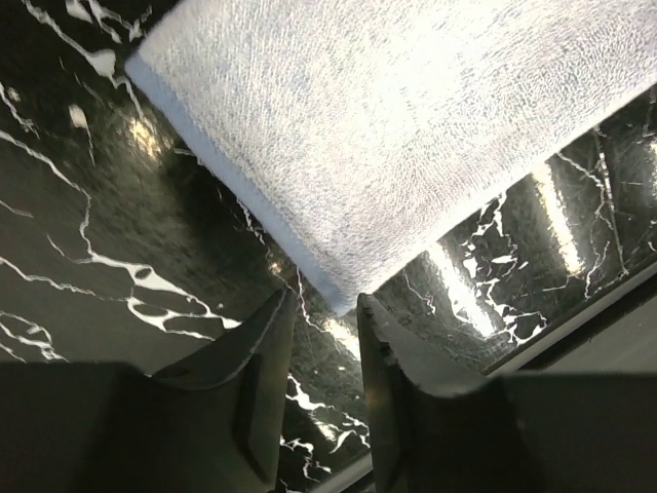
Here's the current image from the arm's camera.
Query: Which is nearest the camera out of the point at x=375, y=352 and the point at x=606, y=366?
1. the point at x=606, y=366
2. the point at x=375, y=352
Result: 2.
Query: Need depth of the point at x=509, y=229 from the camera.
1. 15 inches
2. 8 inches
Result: 2.
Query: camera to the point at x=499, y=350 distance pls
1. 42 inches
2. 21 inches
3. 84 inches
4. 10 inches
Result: 4.
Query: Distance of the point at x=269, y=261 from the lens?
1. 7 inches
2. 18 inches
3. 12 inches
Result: 1.
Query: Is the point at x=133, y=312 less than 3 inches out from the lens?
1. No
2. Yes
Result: 1.
